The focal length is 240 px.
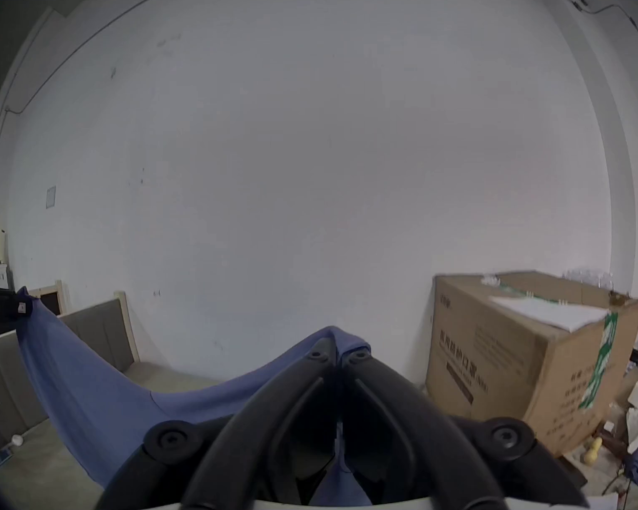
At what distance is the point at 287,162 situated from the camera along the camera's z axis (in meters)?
0.878

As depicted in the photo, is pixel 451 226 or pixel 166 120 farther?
pixel 166 120

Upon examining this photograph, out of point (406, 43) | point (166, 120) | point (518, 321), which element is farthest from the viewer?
point (166, 120)

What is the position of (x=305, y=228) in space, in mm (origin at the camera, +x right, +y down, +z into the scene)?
(-52, -100, 899)

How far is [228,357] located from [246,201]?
699mm

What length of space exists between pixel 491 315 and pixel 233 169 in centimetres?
102.0

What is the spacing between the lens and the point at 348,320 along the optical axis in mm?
920

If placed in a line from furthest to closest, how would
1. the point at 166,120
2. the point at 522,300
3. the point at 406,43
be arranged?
the point at 166,120, the point at 406,43, the point at 522,300

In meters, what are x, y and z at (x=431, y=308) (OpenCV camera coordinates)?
(0.452, 0.221, 0.883)

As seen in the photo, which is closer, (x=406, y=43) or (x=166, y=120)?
(x=406, y=43)

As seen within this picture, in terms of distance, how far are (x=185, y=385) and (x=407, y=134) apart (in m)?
1.458

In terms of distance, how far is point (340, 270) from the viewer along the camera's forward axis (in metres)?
0.902

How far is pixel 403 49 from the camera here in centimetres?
75.5

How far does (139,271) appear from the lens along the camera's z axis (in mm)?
1002

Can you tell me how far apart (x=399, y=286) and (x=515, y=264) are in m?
0.560

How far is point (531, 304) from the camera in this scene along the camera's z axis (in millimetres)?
436

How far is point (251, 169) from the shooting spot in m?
0.895

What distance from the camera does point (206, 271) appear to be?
96.0cm

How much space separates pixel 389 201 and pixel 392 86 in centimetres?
50.6

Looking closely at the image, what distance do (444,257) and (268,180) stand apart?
2.493 feet

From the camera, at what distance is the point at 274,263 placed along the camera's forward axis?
0.926 metres

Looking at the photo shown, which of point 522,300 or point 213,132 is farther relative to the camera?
point 213,132

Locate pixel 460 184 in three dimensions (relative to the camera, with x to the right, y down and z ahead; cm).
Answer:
(56.4, -27.7, 80.8)
